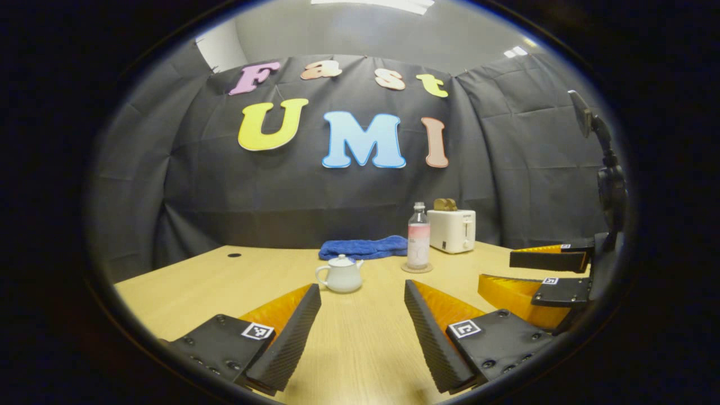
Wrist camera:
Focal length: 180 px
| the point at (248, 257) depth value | 56.7 centimeters |
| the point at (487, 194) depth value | 79.1 centimeters |
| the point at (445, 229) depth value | 61.0 centimeters |
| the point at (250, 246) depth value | 71.3 centimeters |
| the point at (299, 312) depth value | 9.0 centimeters |
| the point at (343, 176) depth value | 76.8 centimeters |
